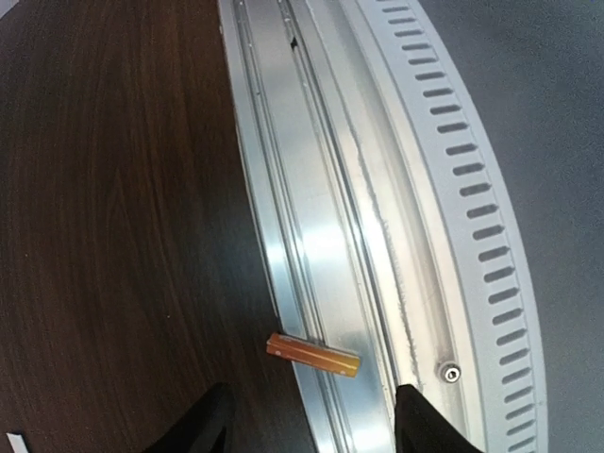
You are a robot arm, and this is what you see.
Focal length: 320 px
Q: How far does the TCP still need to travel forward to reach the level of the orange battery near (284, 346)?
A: 0.045 meters
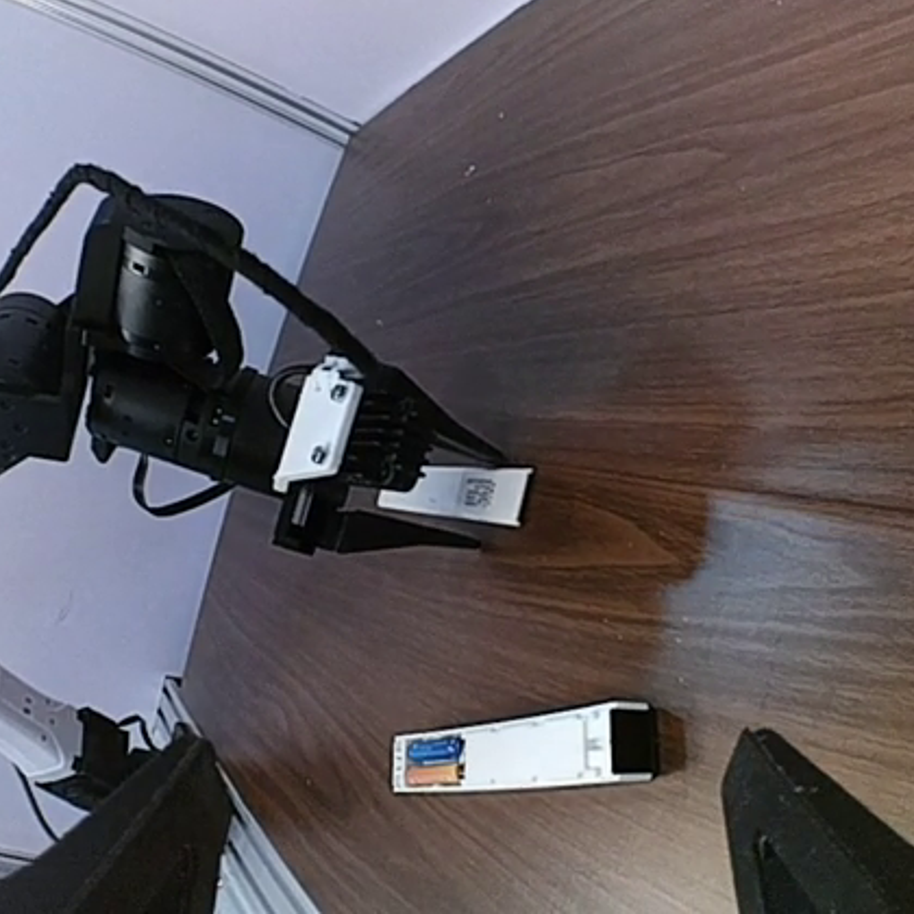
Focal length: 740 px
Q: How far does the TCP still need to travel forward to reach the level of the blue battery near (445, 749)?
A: 0.154 meters
